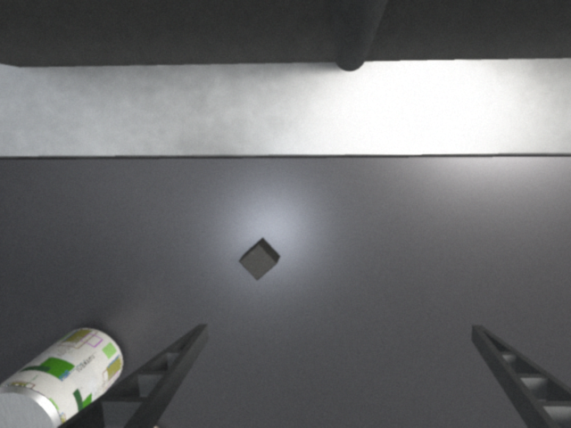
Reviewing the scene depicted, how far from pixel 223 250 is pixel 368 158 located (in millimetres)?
177

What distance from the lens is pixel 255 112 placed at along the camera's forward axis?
1167 mm

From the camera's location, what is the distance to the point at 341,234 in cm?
41.2

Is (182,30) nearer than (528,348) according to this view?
No

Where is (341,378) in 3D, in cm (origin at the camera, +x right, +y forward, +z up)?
(6.2, 44.6, -18.3)

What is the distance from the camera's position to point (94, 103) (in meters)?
1.225

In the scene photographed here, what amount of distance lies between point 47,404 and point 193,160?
0.249 meters

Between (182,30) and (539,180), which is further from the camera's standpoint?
(182,30)

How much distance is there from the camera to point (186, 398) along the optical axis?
0.477 meters

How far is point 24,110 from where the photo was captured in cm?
125.7

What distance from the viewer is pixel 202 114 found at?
1189 mm

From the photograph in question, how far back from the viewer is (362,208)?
1.322 ft

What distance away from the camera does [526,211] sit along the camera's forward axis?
0.382 metres

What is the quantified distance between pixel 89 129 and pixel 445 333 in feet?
3.837

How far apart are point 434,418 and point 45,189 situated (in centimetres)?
48.6

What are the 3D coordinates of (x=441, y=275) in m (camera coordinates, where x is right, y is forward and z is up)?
(0.161, 0.407, -0.064)

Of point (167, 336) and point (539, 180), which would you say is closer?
point (539, 180)
